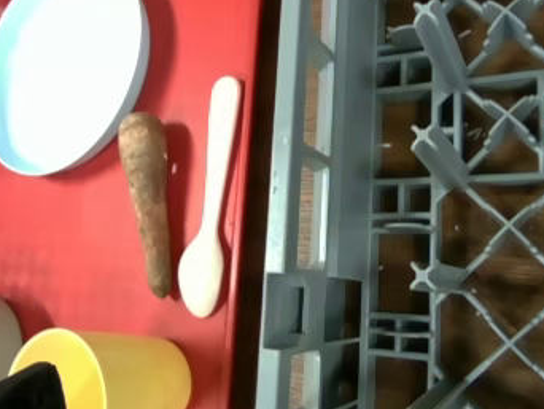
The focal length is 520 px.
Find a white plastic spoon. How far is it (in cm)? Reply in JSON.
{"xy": [202, 263], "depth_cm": 33.0}
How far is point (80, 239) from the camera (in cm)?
39.2
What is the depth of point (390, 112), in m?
0.298
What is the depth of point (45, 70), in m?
0.437
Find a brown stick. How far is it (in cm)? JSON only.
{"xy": [142, 132], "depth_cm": 34.2}
